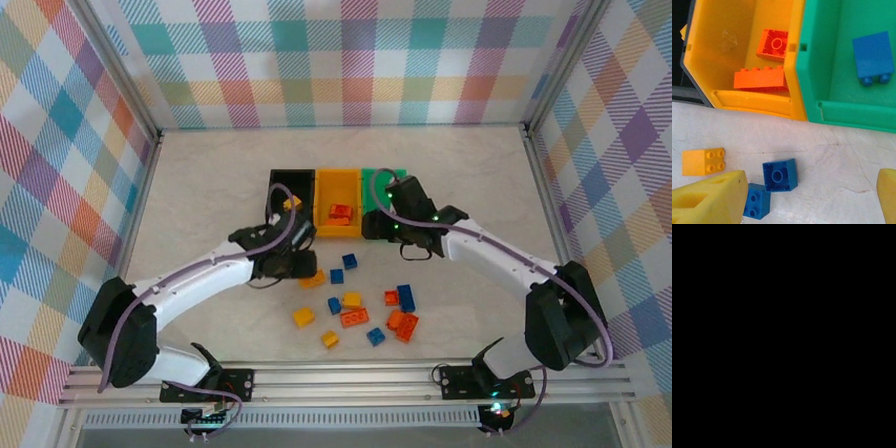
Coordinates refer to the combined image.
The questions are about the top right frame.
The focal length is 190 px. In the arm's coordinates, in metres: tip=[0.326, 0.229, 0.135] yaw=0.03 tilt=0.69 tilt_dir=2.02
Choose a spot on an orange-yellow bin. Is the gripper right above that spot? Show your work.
Orange-yellow bin: at (752, 100)
Going straight down, the gripper lands at: (847, 156)
Error right in the picture ~ -0.090 m
Error up in the picture ~ 0.060 m
Picture right, in the arm's axes = (cos(yaw), sin(yaw)) = (cos(0.03), sin(0.03)) = (1.000, 0.030)
Picture up, in the arm's axes = (-sin(yaw), cos(yaw)) = (-0.030, 1.000)
Move = error right * picture right + error up * picture up = -0.090 * (1.000, 0.030) + 0.060 * (-0.030, 1.000) = (-0.092, 0.057) m
Goal = tip + move = (0.326, 0.229) + (-0.092, 0.057) = (0.234, 0.286) m
Length of the move = sqrt((-0.092)**2 + 0.057**2) = 0.108 m
Lined up (within 0.02 m)? 0.108 >= 0.02, so no
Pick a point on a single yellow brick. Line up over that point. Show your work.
Single yellow brick: at (703, 161)
Going straight down, the gripper lands at: (847, 156)
Error right in the picture ~ -0.170 m
Error up in the picture ~ -0.007 m
Picture right, in the arm's axes = (cos(yaw), sin(yaw)) = (cos(0.03), sin(0.03)) = (1.000, 0.030)
Picture up, in the arm's axes = (-sin(yaw), cos(yaw)) = (-0.030, 1.000)
Move = error right * picture right + error up * picture up = -0.170 * (1.000, 0.030) + (-0.007) * (-0.030, 1.000) = (-0.170, -0.012) m
Goal = tip + move = (0.326, 0.229) + (-0.170, -0.012) = (0.156, 0.217) m
Length of the move = sqrt((-0.170)**2 + (-0.012)**2) = 0.170 m
Lined up to begin with (within 0.02 m)? 0.170 >= 0.02, so no
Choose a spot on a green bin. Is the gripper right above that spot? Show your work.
Green bin: at (874, 117)
Going straight down, the gripper lands at: (847, 156)
Error right in the picture ~ 0.030 m
Error up in the picture ~ 0.036 m
Picture right, in the arm's axes = (cos(yaw), sin(yaw)) = (cos(0.03), sin(0.03)) = (1.000, 0.030)
Picture up, in the arm's axes = (-sin(yaw), cos(yaw)) = (-0.030, 1.000)
Move = error right * picture right + error up * picture up = 0.030 * (1.000, 0.030) + 0.036 * (-0.030, 1.000) = (0.029, 0.037) m
Goal = tip + move = (0.326, 0.229) + (0.029, 0.037) = (0.355, 0.266) m
Length of the move = sqrt(0.029**2 + 0.037**2) = 0.047 m
Lined up (within 0.02 m)? 0.047 >= 0.02, so no
